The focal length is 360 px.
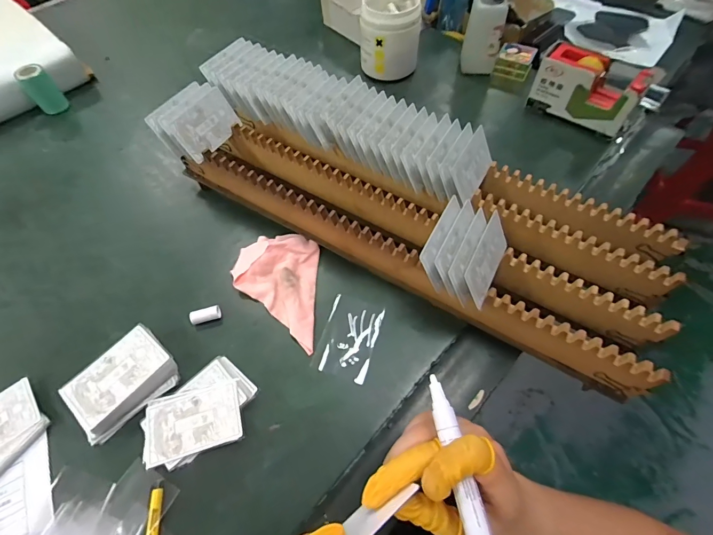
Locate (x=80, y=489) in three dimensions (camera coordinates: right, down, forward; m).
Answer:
(-0.244, 0.197, 0.321)

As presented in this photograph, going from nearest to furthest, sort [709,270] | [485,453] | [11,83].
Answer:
[485,453]
[11,83]
[709,270]

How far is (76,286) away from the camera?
43.0cm

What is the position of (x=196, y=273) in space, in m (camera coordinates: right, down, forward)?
(-0.193, 0.007, 0.436)

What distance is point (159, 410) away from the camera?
0.345 m

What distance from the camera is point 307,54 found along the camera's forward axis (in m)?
0.652

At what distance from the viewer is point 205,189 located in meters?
0.499

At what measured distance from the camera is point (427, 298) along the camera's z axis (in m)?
0.398

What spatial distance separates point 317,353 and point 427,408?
122mm

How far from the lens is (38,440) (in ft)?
1.120

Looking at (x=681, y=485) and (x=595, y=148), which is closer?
(x=595, y=148)

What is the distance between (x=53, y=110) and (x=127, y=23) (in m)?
0.292

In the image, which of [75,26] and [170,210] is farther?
[75,26]

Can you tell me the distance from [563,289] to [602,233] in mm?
106

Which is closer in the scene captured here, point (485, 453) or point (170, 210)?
point (485, 453)

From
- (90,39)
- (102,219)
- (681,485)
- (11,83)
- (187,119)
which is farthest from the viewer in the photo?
(681,485)

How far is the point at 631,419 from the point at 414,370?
969mm

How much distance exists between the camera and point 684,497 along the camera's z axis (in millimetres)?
924

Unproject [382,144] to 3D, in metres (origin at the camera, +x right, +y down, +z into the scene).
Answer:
(0.029, -0.136, 0.400)

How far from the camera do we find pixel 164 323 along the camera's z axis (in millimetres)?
399

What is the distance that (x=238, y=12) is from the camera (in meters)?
0.764

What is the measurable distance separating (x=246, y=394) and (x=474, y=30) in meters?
0.610

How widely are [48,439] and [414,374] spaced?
1.169 ft
